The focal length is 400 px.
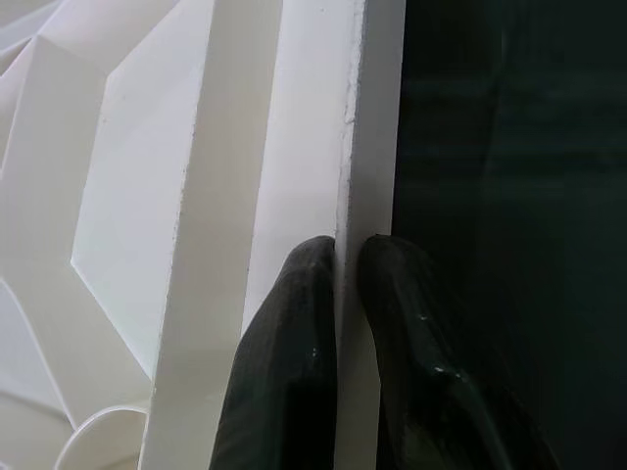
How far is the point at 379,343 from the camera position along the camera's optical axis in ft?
0.244

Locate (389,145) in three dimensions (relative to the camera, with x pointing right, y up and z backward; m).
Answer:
(0.019, 0.024, -0.108)

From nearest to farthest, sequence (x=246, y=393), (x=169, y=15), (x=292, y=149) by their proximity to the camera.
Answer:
(x=246, y=393)
(x=292, y=149)
(x=169, y=15)

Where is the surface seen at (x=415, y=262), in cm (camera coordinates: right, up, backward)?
(1.9, -0.6, -7.6)

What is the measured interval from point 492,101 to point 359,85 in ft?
0.163

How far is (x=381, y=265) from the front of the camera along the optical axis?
0.259 ft

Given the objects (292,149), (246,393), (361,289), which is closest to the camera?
(246,393)

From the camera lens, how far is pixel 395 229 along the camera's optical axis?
11.6cm

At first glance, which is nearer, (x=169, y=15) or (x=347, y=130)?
(x=347, y=130)

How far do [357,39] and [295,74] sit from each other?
5.7 cm

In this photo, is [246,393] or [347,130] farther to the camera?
[347,130]

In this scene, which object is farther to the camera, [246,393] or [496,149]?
[496,149]

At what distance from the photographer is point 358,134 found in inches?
3.60

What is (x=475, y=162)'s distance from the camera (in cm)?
11.4

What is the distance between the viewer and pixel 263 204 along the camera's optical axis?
148 mm

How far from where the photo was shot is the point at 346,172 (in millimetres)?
93

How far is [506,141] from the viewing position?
0.370 ft

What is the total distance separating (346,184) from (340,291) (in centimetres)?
2.5

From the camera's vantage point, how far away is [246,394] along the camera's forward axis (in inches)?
2.36

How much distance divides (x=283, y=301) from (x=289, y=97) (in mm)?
99

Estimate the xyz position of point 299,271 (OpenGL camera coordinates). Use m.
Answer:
(-0.003, -0.007, -0.076)

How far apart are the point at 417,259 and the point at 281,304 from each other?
2.8cm

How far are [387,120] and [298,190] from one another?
0.041m
